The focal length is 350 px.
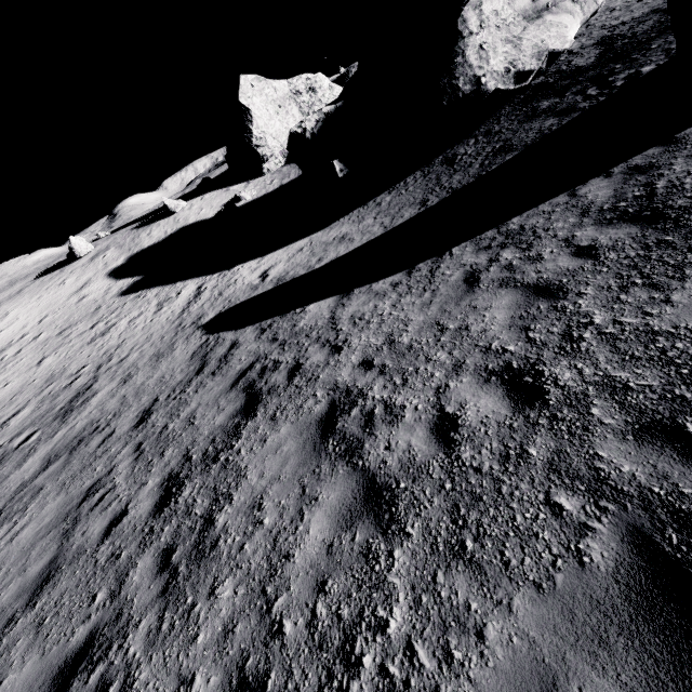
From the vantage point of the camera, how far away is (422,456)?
13.2 ft

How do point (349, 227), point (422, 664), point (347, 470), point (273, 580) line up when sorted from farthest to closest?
point (349, 227) > point (347, 470) > point (273, 580) > point (422, 664)

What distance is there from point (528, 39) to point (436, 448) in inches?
806

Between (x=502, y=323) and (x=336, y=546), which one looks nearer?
(x=336, y=546)

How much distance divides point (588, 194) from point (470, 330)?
4606 millimetres

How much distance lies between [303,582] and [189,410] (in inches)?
238

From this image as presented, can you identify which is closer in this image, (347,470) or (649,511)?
(649,511)

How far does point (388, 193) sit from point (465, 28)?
23.9ft

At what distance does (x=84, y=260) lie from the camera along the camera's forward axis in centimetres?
3089

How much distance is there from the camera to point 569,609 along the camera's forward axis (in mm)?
2328

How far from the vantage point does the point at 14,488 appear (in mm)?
9125

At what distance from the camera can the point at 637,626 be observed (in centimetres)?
211

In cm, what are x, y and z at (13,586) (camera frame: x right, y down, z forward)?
(-557, 403, 579)

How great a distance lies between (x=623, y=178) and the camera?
7020 millimetres

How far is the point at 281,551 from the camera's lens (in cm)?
388

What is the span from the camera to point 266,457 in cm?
545

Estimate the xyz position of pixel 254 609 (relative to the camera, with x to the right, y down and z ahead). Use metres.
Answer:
(-0.92, 2.65, 3.48)

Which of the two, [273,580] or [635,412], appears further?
[273,580]

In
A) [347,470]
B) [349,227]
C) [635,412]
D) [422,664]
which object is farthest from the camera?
[349,227]

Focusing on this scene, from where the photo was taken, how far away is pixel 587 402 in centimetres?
351

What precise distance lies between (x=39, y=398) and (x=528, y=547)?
18360 millimetres

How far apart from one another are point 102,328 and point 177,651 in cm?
2017

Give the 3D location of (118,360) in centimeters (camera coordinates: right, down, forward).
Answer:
(-966, 62, 1469)
